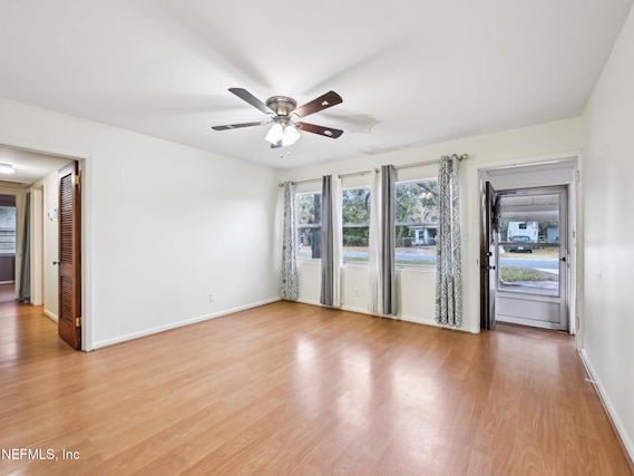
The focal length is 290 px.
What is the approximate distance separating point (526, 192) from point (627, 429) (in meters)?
3.72

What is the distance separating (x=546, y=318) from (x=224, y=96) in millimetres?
5295

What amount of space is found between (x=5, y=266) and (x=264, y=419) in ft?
32.5

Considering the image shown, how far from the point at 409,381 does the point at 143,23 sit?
10.9 ft

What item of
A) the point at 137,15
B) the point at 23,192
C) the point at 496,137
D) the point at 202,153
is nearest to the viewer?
the point at 137,15

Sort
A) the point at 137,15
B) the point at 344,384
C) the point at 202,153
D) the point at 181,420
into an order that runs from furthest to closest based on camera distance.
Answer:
the point at 202,153 > the point at 344,384 > the point at 181,420 > the point at 137,15

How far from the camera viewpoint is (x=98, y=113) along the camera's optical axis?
309 centimetres

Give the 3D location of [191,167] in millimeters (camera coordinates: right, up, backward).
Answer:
(-1866, 1039, -4326)

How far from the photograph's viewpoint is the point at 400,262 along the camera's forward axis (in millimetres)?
4636

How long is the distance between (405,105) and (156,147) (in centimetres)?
318

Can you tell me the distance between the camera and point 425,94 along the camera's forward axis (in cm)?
273

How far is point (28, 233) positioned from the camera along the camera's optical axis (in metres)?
5.80

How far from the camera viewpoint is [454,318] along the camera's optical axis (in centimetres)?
399

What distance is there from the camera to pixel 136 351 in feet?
10.8

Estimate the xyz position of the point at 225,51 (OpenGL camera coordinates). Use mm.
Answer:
(-653, 1326, -2087)

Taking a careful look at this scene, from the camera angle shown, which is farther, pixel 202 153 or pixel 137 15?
pixel 202 153

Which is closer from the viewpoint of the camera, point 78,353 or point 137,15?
point 137,15

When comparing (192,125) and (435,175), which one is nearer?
(192,125)

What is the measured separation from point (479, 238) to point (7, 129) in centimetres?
536

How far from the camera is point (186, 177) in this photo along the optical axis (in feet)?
14.0

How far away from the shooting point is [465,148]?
4001mm

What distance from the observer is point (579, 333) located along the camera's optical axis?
333 cm

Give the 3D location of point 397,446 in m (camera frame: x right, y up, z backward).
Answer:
(0.49, -1.28, -1.82)
